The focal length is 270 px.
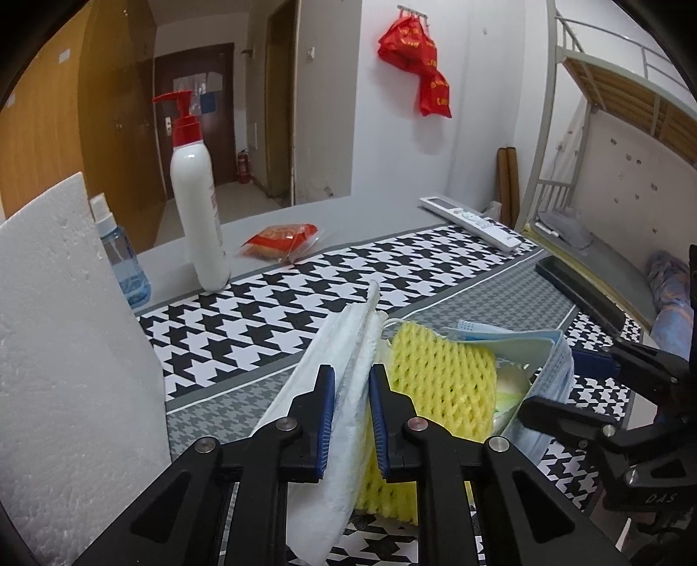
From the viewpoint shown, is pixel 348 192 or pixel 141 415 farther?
pixel 348 192

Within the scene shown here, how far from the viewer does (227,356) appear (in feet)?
0.62

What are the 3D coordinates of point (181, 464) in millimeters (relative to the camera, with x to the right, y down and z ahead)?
(-48, 46, 54)

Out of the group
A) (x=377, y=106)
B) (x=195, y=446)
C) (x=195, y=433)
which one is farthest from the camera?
(x=377, y=106)

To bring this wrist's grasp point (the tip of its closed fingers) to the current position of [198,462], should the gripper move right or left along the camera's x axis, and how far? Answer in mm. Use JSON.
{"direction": "left", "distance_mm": 42}

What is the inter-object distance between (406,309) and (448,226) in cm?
22.1

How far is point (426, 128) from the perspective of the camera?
1242 millimetres

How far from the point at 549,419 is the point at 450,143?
174.8 cm

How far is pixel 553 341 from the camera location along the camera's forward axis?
10.9cm

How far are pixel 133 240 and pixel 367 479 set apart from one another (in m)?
1.86

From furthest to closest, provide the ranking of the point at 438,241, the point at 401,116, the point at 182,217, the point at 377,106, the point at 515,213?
the point at 515,213
the point at 401,116
the point at 377,106
the point at 438,241
the point at 182,217

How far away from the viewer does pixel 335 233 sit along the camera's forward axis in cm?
34.7

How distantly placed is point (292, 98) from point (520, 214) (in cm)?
169.2

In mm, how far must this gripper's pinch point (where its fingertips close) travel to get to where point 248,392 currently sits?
85

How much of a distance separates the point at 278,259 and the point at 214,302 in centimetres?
8.9

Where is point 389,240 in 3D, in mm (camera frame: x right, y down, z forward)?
(50, -80, 339)

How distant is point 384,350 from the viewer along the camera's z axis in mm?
139

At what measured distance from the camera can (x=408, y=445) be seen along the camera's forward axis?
0.07 meters

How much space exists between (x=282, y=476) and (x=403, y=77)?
1.52m

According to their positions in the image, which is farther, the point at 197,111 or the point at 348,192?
the point at 197,111

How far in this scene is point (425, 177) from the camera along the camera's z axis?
4.786 feet

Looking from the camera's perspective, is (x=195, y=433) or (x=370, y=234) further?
(x=370, y=234)

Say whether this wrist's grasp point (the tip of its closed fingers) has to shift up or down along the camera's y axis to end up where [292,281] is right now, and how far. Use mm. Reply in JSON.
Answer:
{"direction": "up", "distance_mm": 55}

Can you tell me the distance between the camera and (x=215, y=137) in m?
2.64

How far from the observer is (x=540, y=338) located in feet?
0.37

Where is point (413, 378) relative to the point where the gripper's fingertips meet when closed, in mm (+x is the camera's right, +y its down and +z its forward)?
(33, 5, 3)

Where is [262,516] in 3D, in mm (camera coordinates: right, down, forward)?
(-20, 48, 43)
